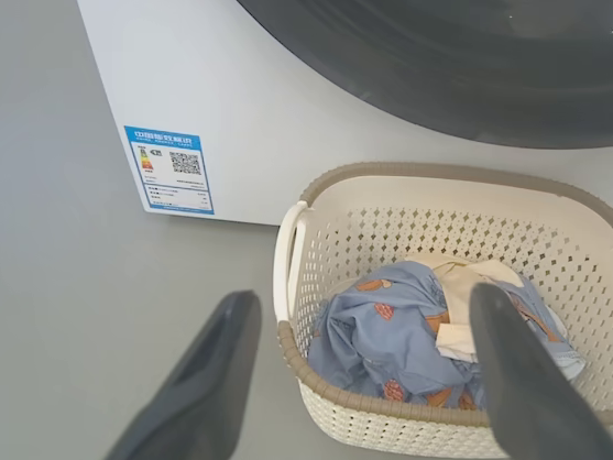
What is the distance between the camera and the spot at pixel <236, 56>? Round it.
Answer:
40 cm.
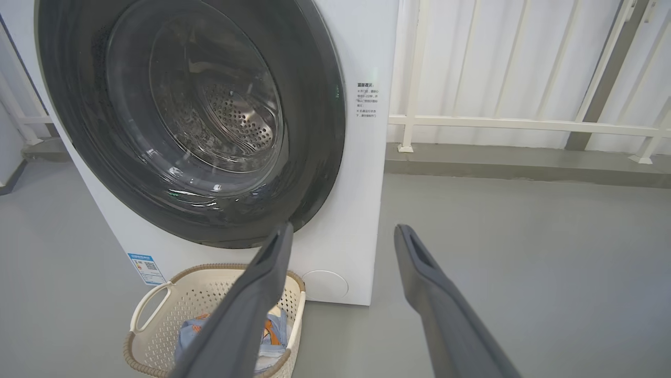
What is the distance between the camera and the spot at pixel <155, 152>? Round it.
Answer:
45 cm.
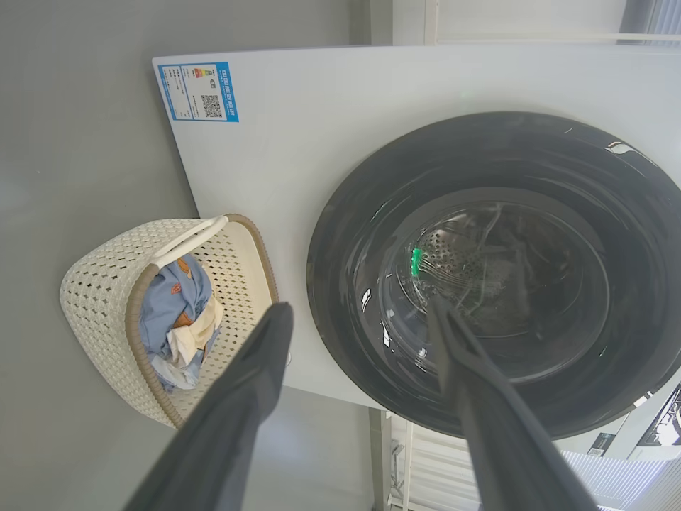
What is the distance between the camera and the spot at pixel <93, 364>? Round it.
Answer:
43 cm.
